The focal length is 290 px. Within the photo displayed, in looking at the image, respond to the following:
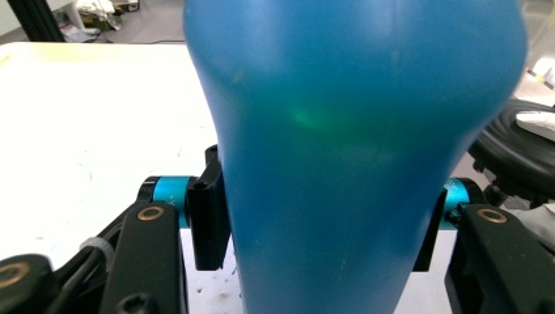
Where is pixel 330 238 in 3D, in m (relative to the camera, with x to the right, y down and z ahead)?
(0.013, 0.019, 0.068)

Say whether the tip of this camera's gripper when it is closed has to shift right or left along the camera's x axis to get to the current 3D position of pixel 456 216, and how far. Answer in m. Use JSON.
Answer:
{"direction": "right", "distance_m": 0.042}

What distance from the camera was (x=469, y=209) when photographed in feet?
0.235

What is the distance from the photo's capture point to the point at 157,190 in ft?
0.277

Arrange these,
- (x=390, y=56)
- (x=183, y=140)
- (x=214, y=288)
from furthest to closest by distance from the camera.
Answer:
(x=183, y=140) > (x=214, y=288) > (x=390, y=56)

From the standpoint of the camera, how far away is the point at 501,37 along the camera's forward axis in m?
0.048

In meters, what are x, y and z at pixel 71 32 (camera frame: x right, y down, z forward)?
(-1.388, -0.841, 1.895)

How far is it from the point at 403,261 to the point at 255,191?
0.048 meters

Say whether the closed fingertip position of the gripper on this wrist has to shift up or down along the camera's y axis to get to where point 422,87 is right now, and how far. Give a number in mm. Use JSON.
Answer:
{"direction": "up", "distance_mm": 19}

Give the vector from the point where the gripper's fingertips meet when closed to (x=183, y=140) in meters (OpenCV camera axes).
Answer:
(-0.101, -0.023, 0.163)

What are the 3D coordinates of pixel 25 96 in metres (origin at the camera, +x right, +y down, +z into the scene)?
(-0.285, -0.069, 0.319)

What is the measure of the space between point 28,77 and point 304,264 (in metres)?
0.439

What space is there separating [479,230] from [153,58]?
17.25 inches

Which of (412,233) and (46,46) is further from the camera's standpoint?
(46,46)

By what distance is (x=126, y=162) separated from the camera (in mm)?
250

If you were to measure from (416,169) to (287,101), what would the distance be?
0.102 ft

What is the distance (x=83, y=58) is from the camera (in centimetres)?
39.7

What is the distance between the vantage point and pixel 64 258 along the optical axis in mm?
183

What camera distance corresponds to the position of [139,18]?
2.379 metres

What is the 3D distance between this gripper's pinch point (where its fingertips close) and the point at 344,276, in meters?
0.046

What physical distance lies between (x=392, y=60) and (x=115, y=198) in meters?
0.232

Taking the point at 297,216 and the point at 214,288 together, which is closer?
the point at 297,216

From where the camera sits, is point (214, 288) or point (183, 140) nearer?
point (214, 288)

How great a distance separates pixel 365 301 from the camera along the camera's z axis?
83 millimetres

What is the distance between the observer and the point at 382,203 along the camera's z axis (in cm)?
6.2

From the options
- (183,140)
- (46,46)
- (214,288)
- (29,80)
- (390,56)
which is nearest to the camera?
(390,56)

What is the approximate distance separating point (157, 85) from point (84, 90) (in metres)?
0.082
